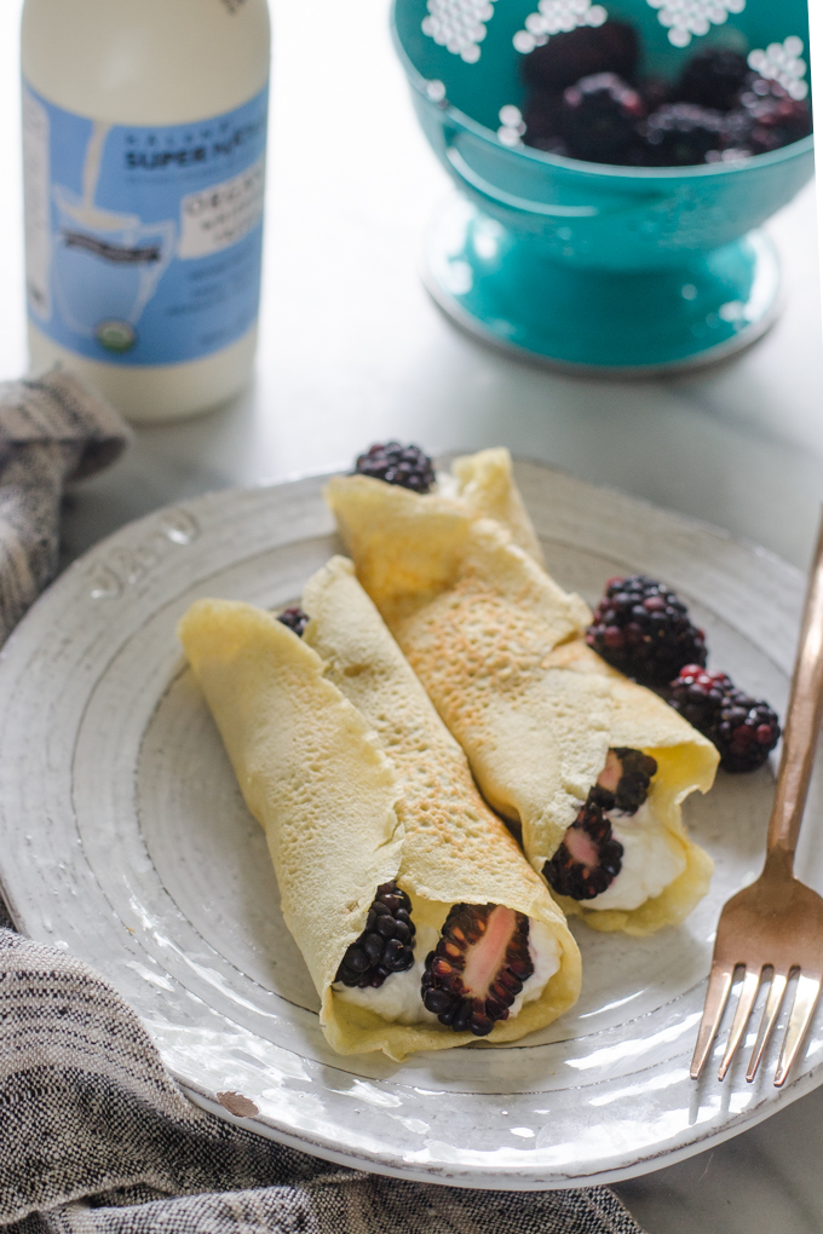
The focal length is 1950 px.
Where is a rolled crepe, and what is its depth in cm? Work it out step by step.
Location: (361, 799)
Edges: (249, 606), (494, 1039)
Size in pixels = √((494 - 249)² + (1039 - 606)²) = 498 px
True size ≈ 10.6 cm
Depth = focal length · true size / size in pixels = 1950 · 10.6 / 498 = 41.5 cm
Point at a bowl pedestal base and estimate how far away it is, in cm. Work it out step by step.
Location: (597, 299)
Edges: (425, 276), (775, 318)
Size in pixels = √((775 - 425)² + (318 - 276)²) = 353 px
True size ≈ 10.5 cm
Depth = focal length · true size / size in pixels = 1950 · 10.5 / 353 = 58.0 cm
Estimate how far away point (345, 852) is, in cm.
40.4
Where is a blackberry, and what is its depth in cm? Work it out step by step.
Location: (477, 968)
Edges: (453, 1028), (502, 905)
Size in pixels = √((502 - 453)² + (1028 - 905)²) = 132 px
True size ≈ 2.7 cm
Depth = focal length · true size / size in pixels = 1950 · 2.7 / 132 = 39.9 cm
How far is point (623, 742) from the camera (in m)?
0.420
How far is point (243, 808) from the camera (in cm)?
43.6
